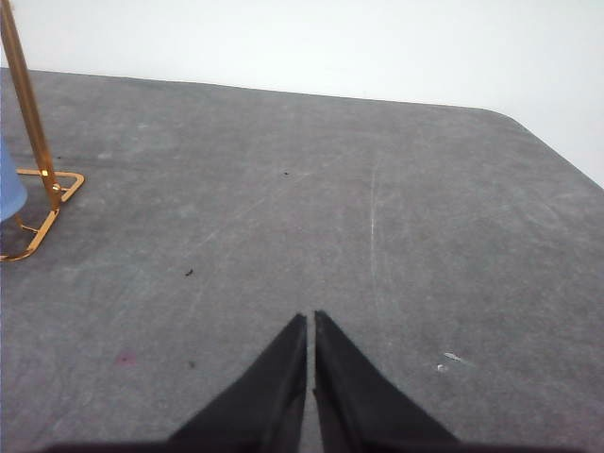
The camera sees point <461, 58> at a depth of 663 mm.
Relative to the camera, point <377, 280> sits at a depth of 320 mm.
Point <16, 390> has a depth from the camera of 217 mm.
The camera's distance to point <277, 360> comes out to 93 mm.
Of point <430, 201> and point <8, 45>, the shallower in depth is point <8, 45>.
The distance from point <277, 360> to point <8, 45> is 295 mm.
From where the picture was taken, point <575, 58> is about 665 mm away.
